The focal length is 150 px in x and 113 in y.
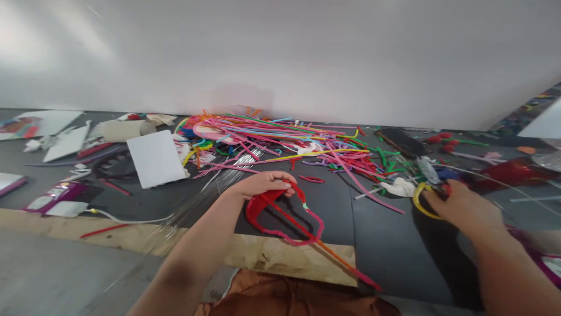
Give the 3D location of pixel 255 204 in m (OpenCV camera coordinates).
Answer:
(-0.057, 0.139, 0.319)

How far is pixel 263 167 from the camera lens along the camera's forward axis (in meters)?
0.418

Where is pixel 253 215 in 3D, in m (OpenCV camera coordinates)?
(-0.060, 0.168, 0.312)

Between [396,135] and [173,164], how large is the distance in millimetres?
674

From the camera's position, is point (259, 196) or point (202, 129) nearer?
point (259, 196)

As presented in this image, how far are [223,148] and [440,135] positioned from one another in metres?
0.695

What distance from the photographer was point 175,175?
14.30 inches

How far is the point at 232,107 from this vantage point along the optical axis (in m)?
0.526

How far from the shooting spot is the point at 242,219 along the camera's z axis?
31.5 cm

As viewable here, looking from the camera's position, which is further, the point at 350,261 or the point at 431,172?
the point at 431,172

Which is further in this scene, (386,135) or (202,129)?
(386,135)

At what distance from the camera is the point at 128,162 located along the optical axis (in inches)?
16.24

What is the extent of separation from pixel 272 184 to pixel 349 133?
37.7cm

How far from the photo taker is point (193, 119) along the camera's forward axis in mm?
538

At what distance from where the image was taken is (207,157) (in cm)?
43.4

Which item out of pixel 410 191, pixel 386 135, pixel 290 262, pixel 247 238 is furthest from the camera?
pixel 386 135

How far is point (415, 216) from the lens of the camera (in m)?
0.324

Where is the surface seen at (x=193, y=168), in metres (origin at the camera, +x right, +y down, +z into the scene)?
(-0.252, 0.041, 0.414)

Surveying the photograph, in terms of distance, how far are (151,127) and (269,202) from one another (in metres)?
0.559

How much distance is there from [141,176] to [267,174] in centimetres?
32.8

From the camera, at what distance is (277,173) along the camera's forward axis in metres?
0.328

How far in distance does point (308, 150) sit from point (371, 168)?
0.179m

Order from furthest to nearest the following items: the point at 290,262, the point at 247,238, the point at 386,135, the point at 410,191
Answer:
the point at 386,135
the point at 410,191
the point at 247,238
the point at 290,262
